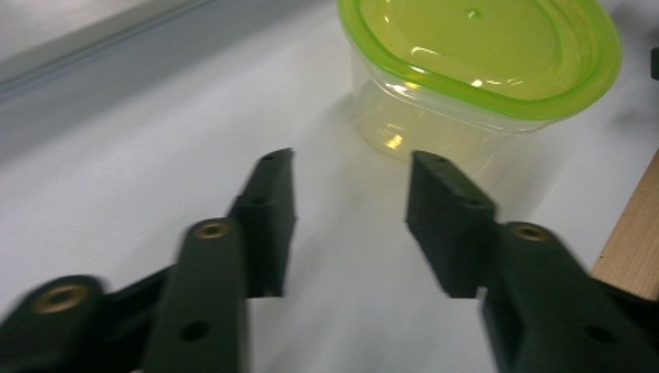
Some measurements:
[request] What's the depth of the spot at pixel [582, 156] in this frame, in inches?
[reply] About 7.1 inches
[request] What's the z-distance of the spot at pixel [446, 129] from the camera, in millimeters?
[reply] About 178 millimeters
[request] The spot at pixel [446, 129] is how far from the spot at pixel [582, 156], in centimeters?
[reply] About 7.6 centimeters
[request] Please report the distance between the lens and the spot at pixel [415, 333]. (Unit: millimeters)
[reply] About 128 millimeters
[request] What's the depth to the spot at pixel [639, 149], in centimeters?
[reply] About 18.8 centimeters
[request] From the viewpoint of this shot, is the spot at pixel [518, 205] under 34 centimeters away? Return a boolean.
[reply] True
